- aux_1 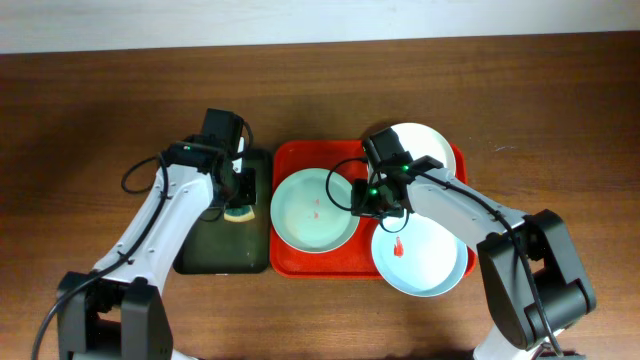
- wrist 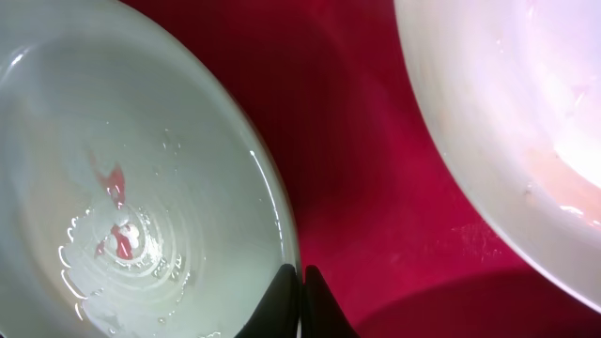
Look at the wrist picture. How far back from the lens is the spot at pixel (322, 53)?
about 8.8 cm

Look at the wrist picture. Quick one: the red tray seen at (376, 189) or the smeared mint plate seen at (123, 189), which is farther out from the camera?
the smeared mint plate

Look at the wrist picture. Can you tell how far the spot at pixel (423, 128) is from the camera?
about 8.4 cm

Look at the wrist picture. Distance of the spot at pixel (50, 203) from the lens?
about 14.4 cm

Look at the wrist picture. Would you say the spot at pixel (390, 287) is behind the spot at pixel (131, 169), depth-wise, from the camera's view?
no

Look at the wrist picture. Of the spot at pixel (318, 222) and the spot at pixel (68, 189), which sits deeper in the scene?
the spot at pixel (68, 189)

